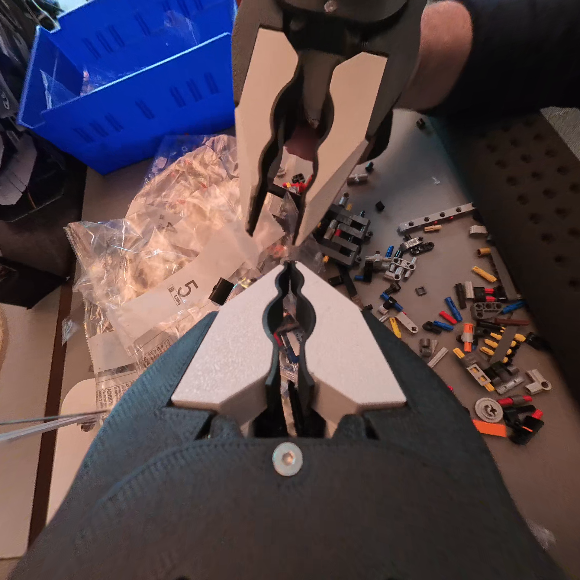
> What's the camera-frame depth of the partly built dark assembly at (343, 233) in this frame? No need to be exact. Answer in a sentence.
I'd say 26 centimeters.
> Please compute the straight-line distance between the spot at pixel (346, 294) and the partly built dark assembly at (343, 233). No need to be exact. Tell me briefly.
7 centimeters
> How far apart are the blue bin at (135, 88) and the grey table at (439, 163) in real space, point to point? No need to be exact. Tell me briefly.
~37 centimeters
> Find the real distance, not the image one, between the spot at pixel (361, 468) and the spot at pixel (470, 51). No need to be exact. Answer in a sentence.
The distance is about 33 centimeters.
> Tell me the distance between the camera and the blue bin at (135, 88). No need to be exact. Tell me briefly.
Roughly 29 centimeters.
